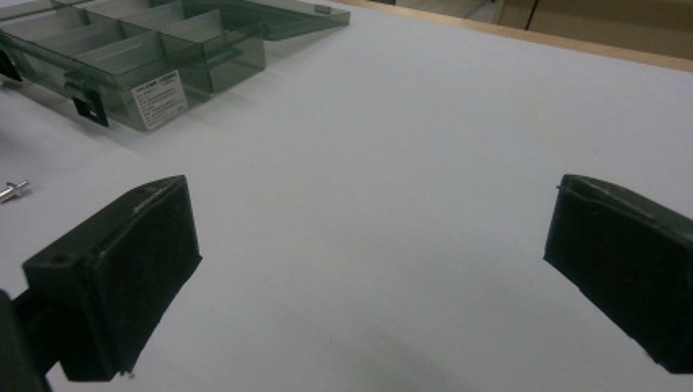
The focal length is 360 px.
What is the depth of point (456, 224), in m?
0.182
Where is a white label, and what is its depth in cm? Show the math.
Position in the image: (159, 93)
Opposite edges: (140, 109), (182, 91)
Span in the image = √((182 − 140)² + (109 − 91)²) = 46 px
True span ≈ 3.1 cm
Depth = focal length × true span / span in the image = 360 × 3.1 / 46 = 24.3 cm
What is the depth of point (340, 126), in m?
0.248
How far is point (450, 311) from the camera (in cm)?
14.7
